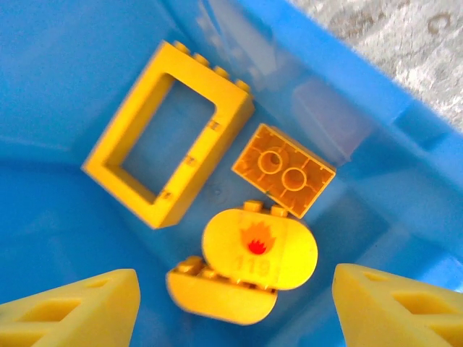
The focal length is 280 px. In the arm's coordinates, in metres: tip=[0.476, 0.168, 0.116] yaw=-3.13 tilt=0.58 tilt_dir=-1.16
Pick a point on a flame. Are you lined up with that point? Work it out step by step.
Flame: pixel (260, 249)
Spot straight below the gripper: (262, 249)
Error right in the image ≈ -0.001 m
Error up in the image ≈ 0.000 m
Image right, in the arm's axes = (cos(yaw), sin(yaw)) = (cos(-3.13), sin(-3.13)) = (-1.000, -0.012)
Image up, in the arm's axes = (-sin(yaw), cos(yaw)) = (0.012, -1.000)
Move = error right × image right + error up × image up = -0.001 × (-1.000, -0.012) + 0.000 × (0.012, -1.000) = (0.001, 0.000) m
Goal = tip + move = (0.476, 0.168) + (0.001, 0.000) = (0.477, 0.168) m
Distance to move = √(0.001² + 0.000²) = 0.001 m
Lined up (within 0.02 m)? 0.001 < 0.02, so yes
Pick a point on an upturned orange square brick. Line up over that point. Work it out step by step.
Upturned orange square brick: pixel (283, 170)
Spot straight below the gripper: (262, 249)
Error right in the image ≈ 0.012 m
Error up in the image ≈ 0.042 m
Image right, in the arm's axes = (cos(yaw), sin(yaw)) = (cos(-3.13), sin(-3.13)) = (-1.000, -0.012)
Image up, in the arm's axes = (-sin(yaw), cos(yaw)) = (0.012, -1.000)
Move = error right × image right + error up × image up = 0.012 × (-1.000, -0.012) + 0.042 × (0.012, -1.000) = (-0.011, -0.042) m
Goal = tip + move = (0.476, 0.168) + (-0.011, -0.042) = (0.465, 0.126) m
Distance to move = √((-0.011)² + (-0.042)²) = 0.043 m
Lined up already (within 0.02 m)? 0.043 ≥ 0.02, so no
